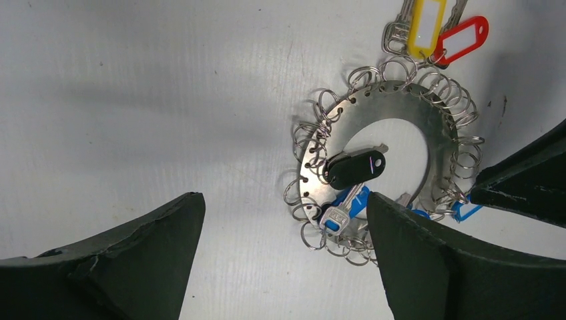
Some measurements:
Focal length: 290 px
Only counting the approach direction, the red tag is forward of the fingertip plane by 12.1 centimeters.
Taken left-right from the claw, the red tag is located 12.9 centimeters right.
